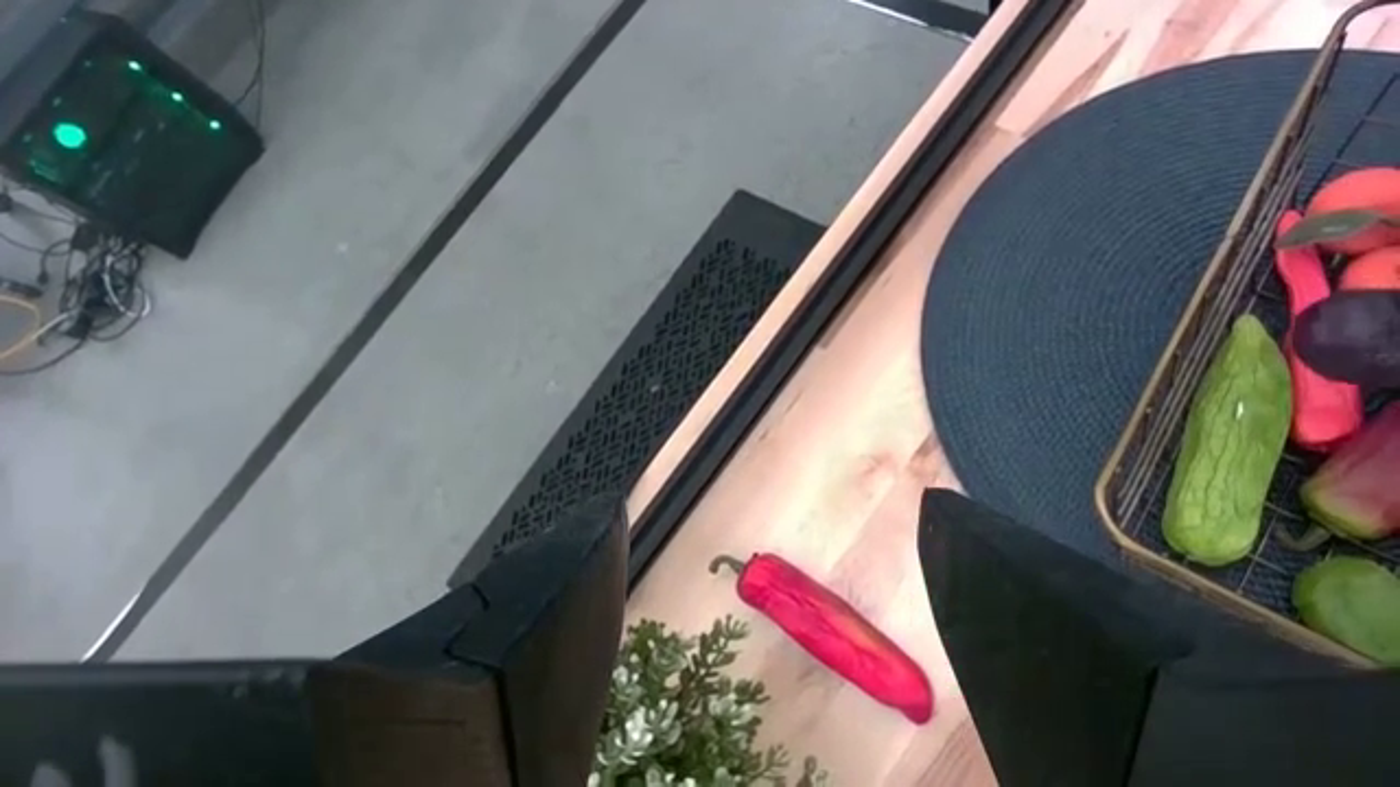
[INFO] the red pepper width, estimated (inches): 1.3
[INFO] length of the red pepper (inches): 5.0
[INFO] the red pepper depth estimate (inches): 15.1
